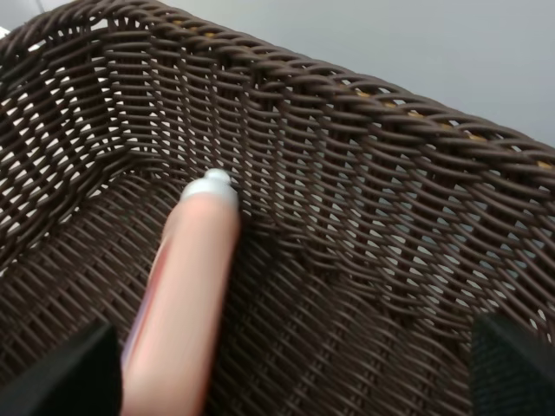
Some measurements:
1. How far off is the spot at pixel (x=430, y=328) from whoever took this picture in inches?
Approximately 11.8 inches.
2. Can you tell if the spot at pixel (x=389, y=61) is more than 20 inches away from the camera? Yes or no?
No.
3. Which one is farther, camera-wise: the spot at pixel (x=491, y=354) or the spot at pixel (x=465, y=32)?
The spot at pixel (x=465, y=32).
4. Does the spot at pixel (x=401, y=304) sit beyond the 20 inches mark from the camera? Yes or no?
No.
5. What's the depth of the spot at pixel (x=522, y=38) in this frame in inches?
Approximately 12.6 inches.
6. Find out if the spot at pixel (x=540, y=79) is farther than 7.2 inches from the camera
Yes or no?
Yes.
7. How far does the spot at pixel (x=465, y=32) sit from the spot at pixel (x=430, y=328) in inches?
Approximately 7.4 inches.
